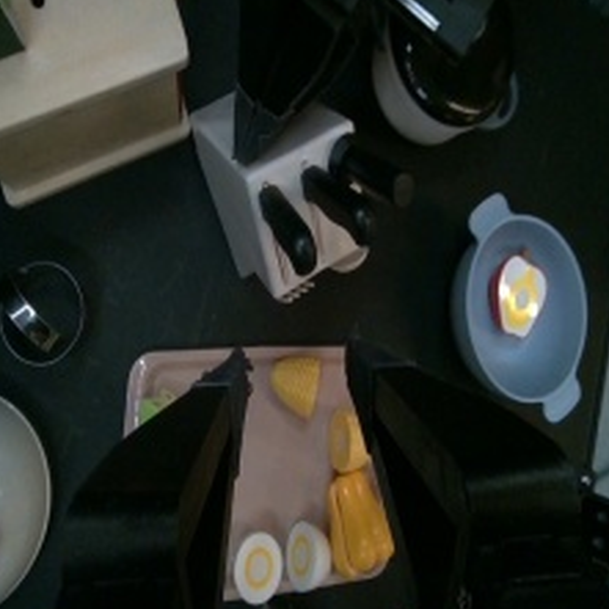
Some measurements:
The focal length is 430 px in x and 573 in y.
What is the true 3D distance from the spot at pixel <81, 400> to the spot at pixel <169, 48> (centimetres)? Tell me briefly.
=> About 22.1 cm apart.
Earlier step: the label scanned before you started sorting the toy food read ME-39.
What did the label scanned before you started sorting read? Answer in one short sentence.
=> The label read ME-39.
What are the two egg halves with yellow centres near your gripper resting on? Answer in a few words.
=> On the pink tray.
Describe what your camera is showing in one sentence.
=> Two black gripper fingers are over a pink tray of toy food on a dark surface, with a white knife block, a blue two-handled dish and other kitchen items around it.
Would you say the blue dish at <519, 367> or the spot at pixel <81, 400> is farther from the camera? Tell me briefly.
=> The more distant is the blue dish at <519, 367>.
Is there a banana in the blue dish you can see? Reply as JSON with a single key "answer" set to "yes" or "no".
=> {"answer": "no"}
